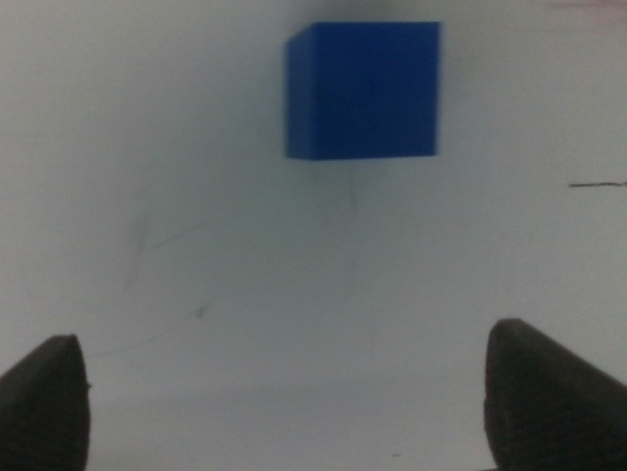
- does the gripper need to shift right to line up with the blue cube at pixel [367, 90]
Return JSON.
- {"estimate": true}
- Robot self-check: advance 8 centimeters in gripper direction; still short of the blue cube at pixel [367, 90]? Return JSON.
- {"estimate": true}
